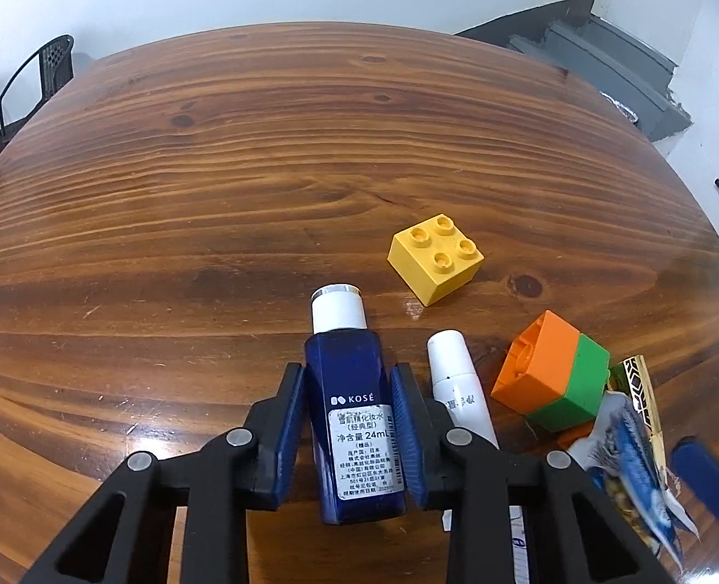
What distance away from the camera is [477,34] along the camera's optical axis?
1.325m

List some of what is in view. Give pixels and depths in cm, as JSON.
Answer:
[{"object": "dark blue KOSE bottle", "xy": [351, 414], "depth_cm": 10.2}, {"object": "white tube", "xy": [458, 387], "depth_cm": 11.6}, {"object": "yellow block", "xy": [436, 258], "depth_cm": 14.4}, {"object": "round wooden table", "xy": [219, 151], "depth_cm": 20.3}]

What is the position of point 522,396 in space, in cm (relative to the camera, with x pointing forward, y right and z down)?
(11.8, 6.5, 4.2)

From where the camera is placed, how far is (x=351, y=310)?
0.416 feet

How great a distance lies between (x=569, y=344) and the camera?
113mm

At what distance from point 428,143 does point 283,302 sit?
0.163 m

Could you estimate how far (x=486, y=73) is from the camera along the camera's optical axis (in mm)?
344

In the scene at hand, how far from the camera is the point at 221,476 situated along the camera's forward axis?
0.063 metres

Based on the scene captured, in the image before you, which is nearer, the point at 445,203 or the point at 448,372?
the point at 448,372

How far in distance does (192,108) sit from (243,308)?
21.5 cm

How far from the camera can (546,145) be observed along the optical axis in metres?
0.257

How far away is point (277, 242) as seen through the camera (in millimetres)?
165

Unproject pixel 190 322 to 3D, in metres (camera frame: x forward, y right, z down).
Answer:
(0.137, -0.076, 0.014)

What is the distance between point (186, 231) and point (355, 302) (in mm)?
106

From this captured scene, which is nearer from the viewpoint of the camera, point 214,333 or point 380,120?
point 214,333

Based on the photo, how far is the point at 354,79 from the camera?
28.1cm

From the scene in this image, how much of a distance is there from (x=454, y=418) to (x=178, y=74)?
41.8cm

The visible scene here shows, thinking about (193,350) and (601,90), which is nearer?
(193,350)
